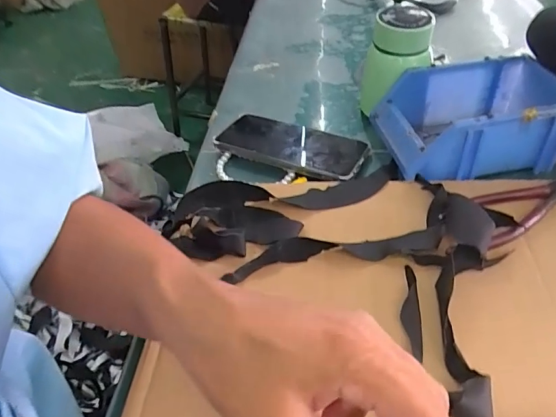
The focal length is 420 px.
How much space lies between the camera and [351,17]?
79.9 centimetres

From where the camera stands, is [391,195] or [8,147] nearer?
[8,147]

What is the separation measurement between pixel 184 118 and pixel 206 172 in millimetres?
1409

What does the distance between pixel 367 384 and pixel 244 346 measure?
4.8cm

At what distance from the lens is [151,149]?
1.632 m

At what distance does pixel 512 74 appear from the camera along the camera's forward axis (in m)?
0.465

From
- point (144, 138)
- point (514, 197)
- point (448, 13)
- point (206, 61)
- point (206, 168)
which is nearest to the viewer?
point (514, 197)

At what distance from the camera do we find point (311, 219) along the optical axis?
379mm

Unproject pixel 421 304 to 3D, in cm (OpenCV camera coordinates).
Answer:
(10.4, 6.9, 30.1)

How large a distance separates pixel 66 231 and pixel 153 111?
1752mm

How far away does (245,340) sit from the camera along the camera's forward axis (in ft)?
0.535

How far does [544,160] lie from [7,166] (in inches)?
17.73

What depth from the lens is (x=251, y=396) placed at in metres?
0.161

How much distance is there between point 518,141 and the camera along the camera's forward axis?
1.300 ft

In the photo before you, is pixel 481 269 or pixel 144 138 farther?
pixel 144 138

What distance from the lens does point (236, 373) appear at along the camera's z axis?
0.164m

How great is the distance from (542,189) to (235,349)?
1.136 ft

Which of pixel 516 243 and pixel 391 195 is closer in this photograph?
pixel 516 243

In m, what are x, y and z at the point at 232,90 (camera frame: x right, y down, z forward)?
(-0.065, -0.168, 0.602)

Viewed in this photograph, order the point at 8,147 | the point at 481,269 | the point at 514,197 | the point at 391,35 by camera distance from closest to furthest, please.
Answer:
the point at 8,147
the point at 481,269
the point at 514,197
the point at 391,35

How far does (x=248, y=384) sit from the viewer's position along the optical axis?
0.527 ft

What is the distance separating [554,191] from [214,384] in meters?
0.355

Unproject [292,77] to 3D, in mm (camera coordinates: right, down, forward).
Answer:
(22, -194, 617)
